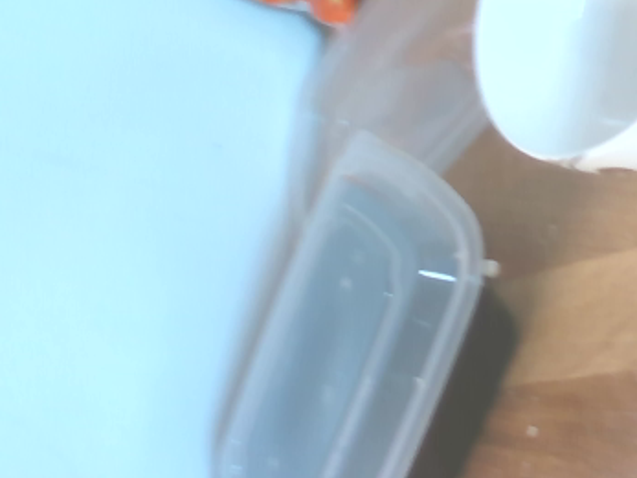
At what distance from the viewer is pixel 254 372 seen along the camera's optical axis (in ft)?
1.99

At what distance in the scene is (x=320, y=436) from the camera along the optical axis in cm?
53.5

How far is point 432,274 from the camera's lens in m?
0.48

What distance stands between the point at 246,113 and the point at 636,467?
0.41m

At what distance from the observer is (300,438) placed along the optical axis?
551 mm

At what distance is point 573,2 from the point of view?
17.73 inches

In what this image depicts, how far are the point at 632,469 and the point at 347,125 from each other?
31.3cm

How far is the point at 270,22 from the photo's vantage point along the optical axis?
77.6 cm

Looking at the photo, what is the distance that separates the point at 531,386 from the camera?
1.596 ft

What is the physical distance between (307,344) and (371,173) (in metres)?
0.09

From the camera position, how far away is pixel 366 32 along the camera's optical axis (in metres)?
0.69

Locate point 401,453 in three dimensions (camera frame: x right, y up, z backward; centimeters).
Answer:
(3.5, -9.0, -47.2)

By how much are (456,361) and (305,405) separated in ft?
0.26

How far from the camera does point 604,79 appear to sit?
0.45 m

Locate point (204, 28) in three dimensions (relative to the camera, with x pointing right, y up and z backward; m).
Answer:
(-0.077, 0.143, -0.752)

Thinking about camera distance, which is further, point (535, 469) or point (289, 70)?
point (289, 70)

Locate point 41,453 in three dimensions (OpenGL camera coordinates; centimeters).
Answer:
(-15.8, -12.2, -66.1)

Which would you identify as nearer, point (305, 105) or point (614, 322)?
point (614, 322)

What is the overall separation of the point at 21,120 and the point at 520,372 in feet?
1.15

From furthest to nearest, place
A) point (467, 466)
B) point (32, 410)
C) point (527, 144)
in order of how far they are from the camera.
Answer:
point (32, 410)
point (467, 466)
point (527, 144)

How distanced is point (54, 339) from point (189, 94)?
182mm

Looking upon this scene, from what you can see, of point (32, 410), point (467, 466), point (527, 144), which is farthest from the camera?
point (32, 410)
